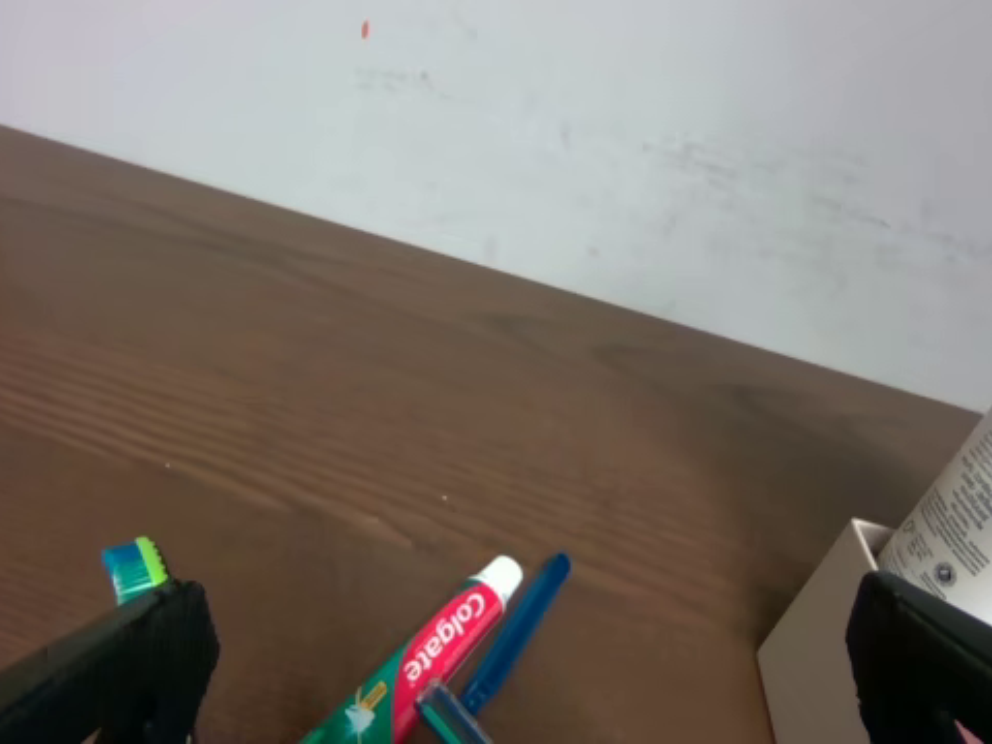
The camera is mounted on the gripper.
How far to go forward till I'm level with the red-and-green toothpaste tube?
Close to 8.7 centimeters.
Should the end effector go left or right so it's aligned with the red-and-green toothpaste tube?
That's left.
